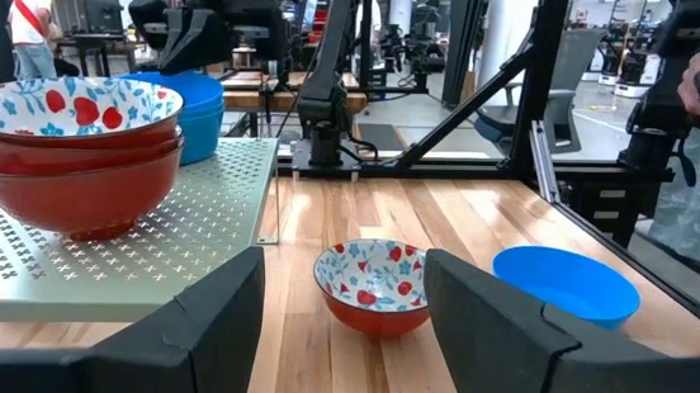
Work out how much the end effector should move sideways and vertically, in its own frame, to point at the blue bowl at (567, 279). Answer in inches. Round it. The in-plane displacement from the gripper axis to the blue bowl at (567, 279) amounts to 10 inches to the right and 7 inches down.
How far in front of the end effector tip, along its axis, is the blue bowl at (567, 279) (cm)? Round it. 27 centimeters forward.
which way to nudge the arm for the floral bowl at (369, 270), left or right Easy: right.
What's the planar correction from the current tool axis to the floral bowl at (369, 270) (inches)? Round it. Go 2 inches to the right and 6 inches down.
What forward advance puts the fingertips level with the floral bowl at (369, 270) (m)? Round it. Approximately 0.28 meters.
